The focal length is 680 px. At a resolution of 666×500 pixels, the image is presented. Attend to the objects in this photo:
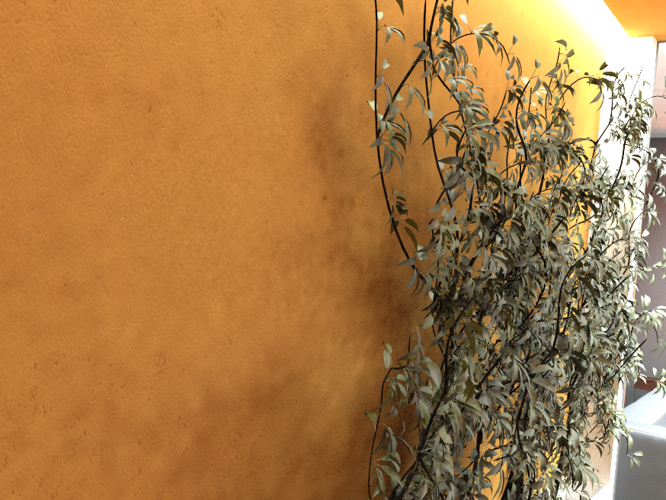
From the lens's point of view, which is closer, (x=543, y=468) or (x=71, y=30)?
(x=71, y=30)

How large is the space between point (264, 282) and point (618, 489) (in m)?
3.56

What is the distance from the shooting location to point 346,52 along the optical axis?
1879 millimetres

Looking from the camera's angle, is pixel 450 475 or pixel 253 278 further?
pixel 450 475

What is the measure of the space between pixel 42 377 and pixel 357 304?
1019 mm

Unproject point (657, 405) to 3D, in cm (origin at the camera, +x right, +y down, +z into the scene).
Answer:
(245, 117, 510)

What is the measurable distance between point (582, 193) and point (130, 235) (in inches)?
68.7

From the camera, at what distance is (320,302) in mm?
1881

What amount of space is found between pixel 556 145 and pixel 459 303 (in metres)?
0.72

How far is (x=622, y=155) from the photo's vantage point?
11.4 ft

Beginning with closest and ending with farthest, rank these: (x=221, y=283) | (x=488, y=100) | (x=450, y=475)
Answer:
(x=221, y=283) < (x=450, y=475) < (x=488, y=100)

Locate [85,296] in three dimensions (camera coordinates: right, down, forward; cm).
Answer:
(-46, 9, 127)

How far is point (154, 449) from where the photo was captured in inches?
56.7

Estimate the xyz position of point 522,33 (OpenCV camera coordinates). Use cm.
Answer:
(82, -94, 292)

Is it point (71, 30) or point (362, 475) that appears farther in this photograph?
point (362, 475)

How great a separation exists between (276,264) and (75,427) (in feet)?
2.07

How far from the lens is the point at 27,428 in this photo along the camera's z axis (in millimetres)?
1199

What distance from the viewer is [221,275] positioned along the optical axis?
1.56 metres

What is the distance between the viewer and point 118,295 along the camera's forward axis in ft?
4.37

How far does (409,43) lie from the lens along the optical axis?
215cm

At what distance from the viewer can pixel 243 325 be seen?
1.63 meters

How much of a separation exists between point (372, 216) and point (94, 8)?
41.5 inches

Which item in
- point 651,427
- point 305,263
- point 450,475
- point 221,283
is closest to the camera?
point 221,283
